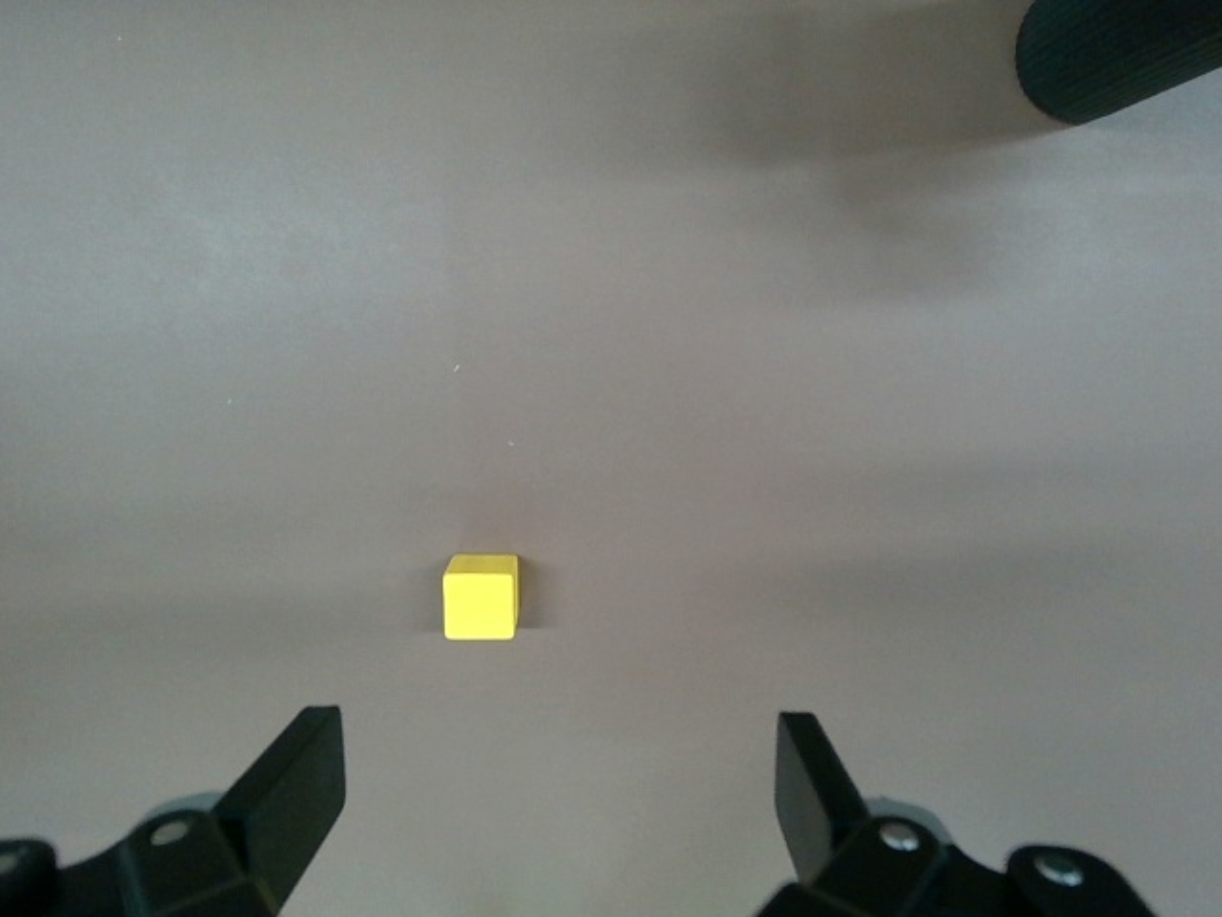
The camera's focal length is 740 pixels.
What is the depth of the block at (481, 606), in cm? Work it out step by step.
Real span ~ 6.2 cm
Edge pixels: (481, 554), (481, 639)
Span in the image = 639 - 554 = 85 px
Depth = focal length * real span / span in the image = 740 * 6.2 / 85 = 54.0 cm
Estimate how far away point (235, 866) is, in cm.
10.8
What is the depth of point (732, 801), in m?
0.610
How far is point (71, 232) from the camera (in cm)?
52.4
